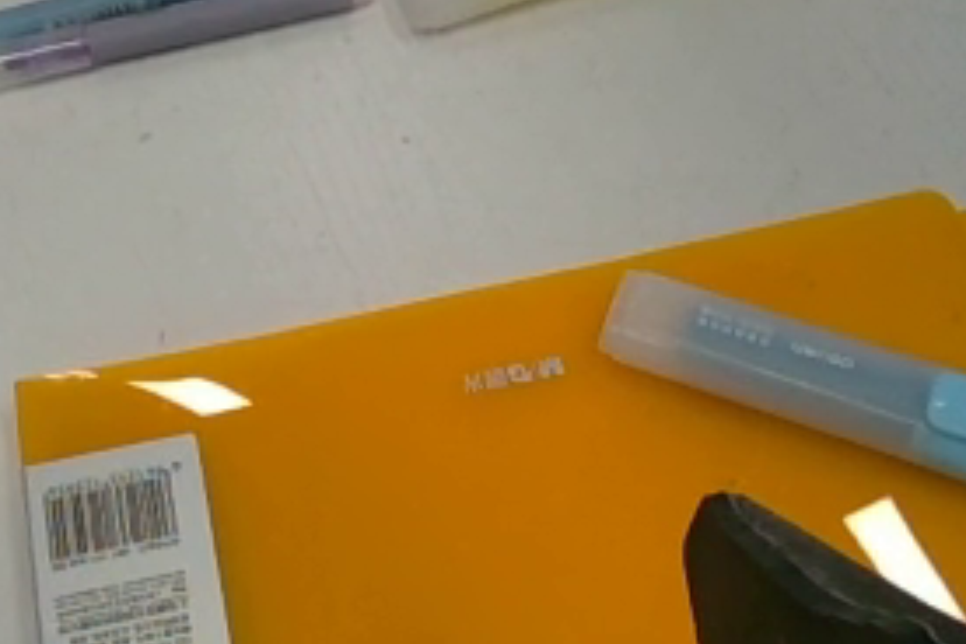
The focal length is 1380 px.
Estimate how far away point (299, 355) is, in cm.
33.9
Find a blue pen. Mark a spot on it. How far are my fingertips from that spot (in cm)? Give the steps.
Where the fingertips would meet: at (296, 527), depth ≈ 14.9 cm
Blue pen: at (862, 390), depth ≈ 30.5 cm
Forward = object depth - fingertip depth = 30.5 - 14.9 = 15.6 cm
Right of the fingertips ≈ 12.0 cm
Down from the fingertips ≈ -1.3 cm
Total distance = √(forward² + right² + down²) = √(15.6² + 12.0² + (-1.3)²) = 19.7 cm
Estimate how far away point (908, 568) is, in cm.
30.2
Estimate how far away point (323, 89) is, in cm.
37.6
